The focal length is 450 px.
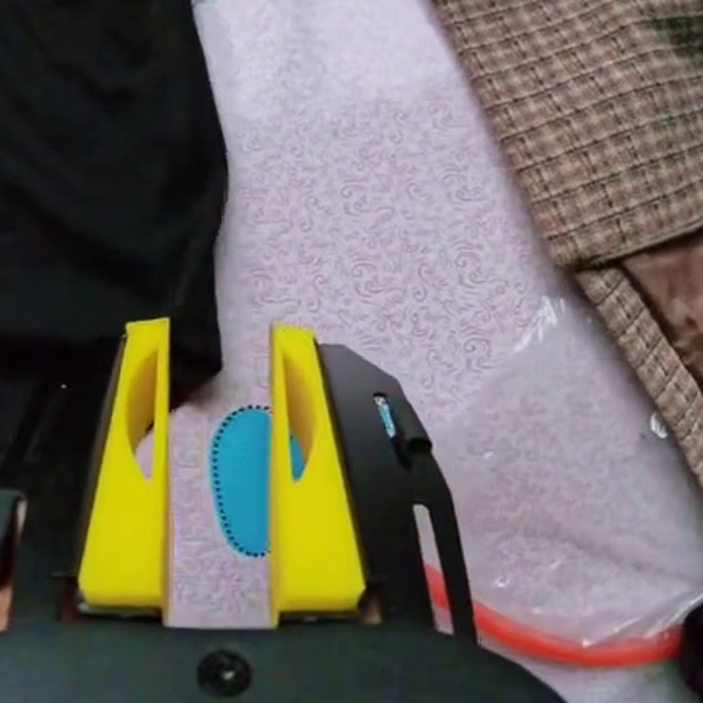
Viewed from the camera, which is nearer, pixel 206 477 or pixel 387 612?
pixel 387 612

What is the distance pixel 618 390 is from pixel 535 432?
4.2 cm

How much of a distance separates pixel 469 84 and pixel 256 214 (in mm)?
112

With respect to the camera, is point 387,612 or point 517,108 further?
point 517,108

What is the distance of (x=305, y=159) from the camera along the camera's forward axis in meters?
0.178

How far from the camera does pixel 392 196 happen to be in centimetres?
17.8

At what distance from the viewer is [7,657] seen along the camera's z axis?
36mm

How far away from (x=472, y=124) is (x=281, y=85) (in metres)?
0.085

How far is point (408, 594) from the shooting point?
0.212 ft

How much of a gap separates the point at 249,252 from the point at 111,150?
84 millimetres

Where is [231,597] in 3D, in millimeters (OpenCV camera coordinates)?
(-47, 111, 179)

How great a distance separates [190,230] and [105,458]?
0.125 metres

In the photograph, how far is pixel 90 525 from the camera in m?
0.060

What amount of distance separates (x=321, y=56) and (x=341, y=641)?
210 mm

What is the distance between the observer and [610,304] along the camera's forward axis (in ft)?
0.553

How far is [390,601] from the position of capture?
63 mm

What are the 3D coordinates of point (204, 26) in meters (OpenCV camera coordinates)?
(-0.063, -0.160, 0.175)

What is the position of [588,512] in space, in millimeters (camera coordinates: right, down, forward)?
(106, 69, 180)

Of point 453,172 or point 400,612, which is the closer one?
point 400,612

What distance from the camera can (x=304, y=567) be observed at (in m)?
0.065

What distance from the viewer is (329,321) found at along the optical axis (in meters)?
0.179
